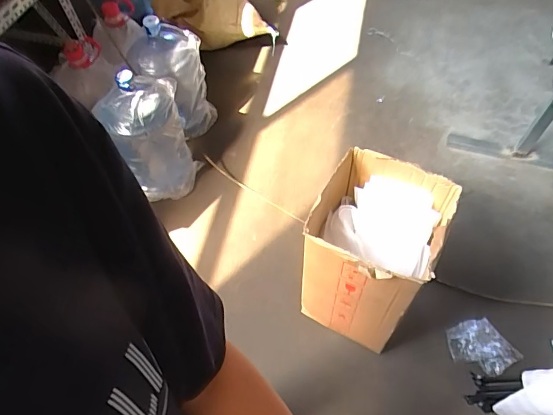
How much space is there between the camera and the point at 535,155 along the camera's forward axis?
164.6 centimetres

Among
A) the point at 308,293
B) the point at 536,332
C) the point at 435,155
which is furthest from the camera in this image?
the point at 435,155

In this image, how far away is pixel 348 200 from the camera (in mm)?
1209

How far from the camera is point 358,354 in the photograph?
51.54 inches

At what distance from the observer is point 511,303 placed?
1359mm

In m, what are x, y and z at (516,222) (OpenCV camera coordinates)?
(0.853, 0.052, 1.486)

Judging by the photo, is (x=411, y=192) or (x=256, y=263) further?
(x=256, y=263)

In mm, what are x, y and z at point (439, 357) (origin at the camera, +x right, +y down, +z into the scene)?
(495, 457, 1269)

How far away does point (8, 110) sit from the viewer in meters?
0.167

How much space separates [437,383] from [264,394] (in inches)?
42.71

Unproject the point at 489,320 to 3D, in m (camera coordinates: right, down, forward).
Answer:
(0.684, 0.362, 1.338)

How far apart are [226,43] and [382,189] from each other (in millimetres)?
1244

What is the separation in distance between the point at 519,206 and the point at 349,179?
780 millimetres

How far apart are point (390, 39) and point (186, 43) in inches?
40.59

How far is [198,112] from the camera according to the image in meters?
1.765

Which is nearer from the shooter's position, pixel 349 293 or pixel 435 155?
pixel 349 293

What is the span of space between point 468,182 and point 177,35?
118.2 cm

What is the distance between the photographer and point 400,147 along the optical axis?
1.671 meters

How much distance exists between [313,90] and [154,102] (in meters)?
0.809

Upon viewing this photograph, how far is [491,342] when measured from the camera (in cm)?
128.5

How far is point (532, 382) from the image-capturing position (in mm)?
593

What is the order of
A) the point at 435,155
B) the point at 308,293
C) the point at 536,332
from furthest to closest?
the point at 435,155
the point at 536,332
the point at 308,293

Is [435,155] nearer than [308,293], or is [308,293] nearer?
[308,293]
